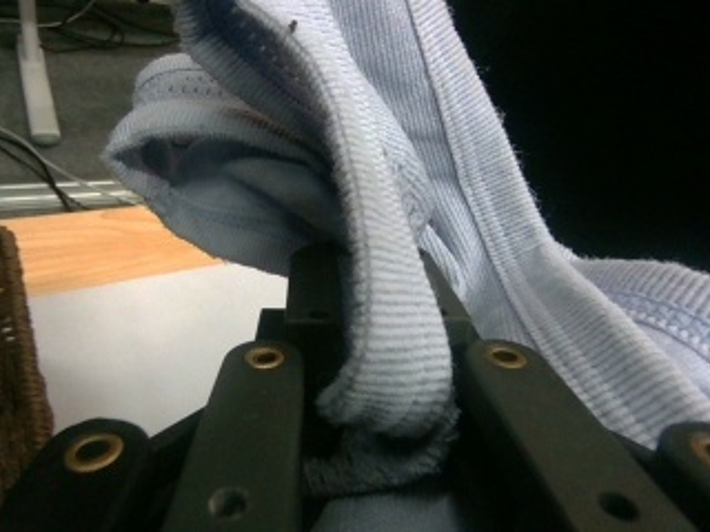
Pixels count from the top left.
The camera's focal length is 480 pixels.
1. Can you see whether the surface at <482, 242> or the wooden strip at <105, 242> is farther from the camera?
The wooden strip at <105, 242>
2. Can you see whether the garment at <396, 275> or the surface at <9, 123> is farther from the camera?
The surface at <9, 123>
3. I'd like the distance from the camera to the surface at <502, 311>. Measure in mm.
125 mm
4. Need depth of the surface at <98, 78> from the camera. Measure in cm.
147.6 cm
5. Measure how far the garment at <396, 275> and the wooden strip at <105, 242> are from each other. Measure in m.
0.392 m
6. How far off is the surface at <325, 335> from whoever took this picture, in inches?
3.2 in
